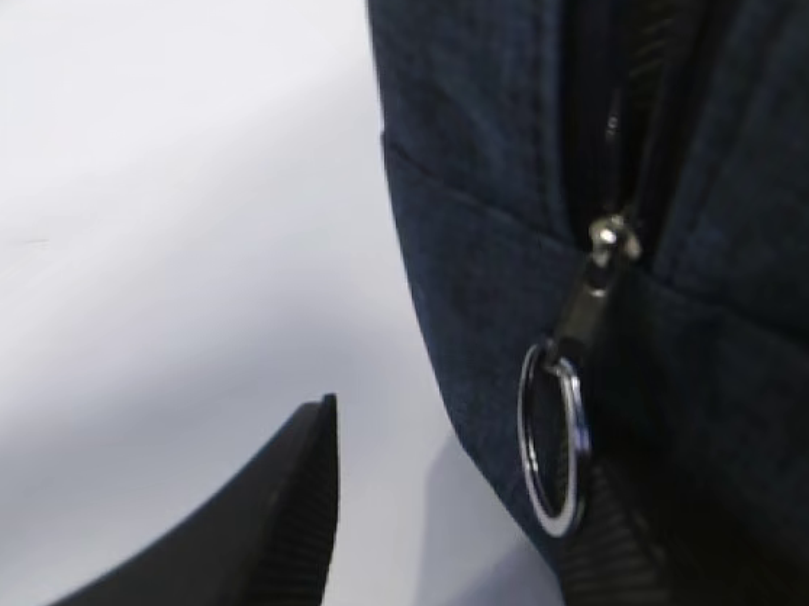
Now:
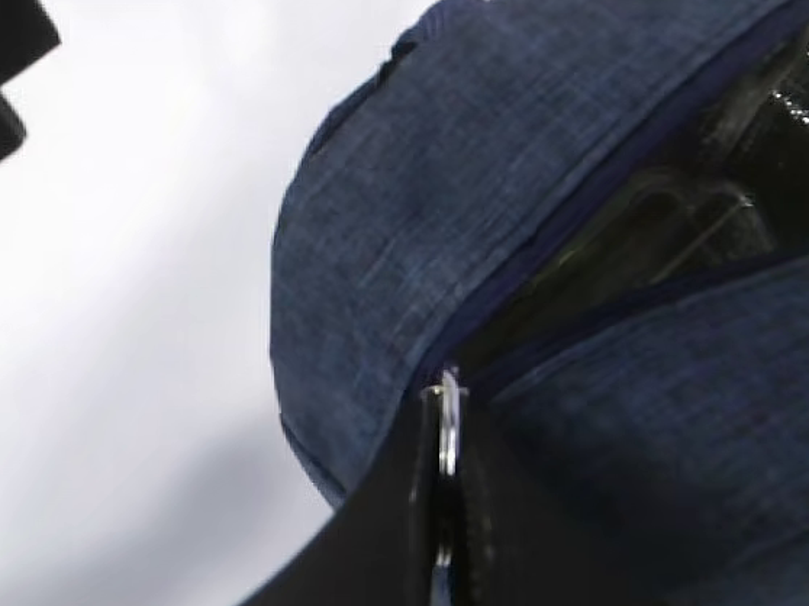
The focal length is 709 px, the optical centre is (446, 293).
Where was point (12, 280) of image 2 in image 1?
[101, 137]
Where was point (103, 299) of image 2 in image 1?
[190, 160]
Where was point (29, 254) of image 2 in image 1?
[129, 117]
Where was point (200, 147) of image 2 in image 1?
[345, 40]
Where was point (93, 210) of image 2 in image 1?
[211, 86]
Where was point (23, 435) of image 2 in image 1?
[43, 280]
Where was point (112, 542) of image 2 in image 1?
[94, 413]
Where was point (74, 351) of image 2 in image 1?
[138, 205]
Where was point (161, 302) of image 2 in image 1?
[254, 167]
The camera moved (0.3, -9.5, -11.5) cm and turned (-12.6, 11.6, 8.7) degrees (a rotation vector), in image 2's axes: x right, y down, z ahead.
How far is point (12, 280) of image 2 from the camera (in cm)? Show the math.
Match in image 1: (101, 137)
Lens distortion: small
With the camera's turn undone = (101, 137) rotated by (12.6, -11.6, -8.7) degrees = (-174, 7)
Parallax in y = 7 − 280 = -273 px
Pixels from centre = 7 − 293 = -286 px
Depth = (focal length × move down − pixels from centre × move ahead) ÷ parallax = (709 × (-9.5) − (-286) × (-11.5)) ÷ (-273) = (-6735.5 − 3289) ÷ (-273) = -10024.5 ÷ (-273) = 36.7 cm
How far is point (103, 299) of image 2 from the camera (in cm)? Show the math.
Match in image 1: (190, 160)
Lens distortion: small
With the camera's turn undone = (190, 160) rotated by (12.6, -11.6, -8.7) degrees = (-47, 25)
Parallax in y = 25 − 299 = -274 px
Pixels from centre = 25 − 293 = -268 px
Depth = (focal length × move down − pixels from centre × move ahead) ÷ parallax = (709 × (-9.5) − (-268) × (-11.5)) ÷ (-274) = (-6735.5 − 3082) ÷ (-274) = -9817.5 ÷ (-274) = 35.8 cm
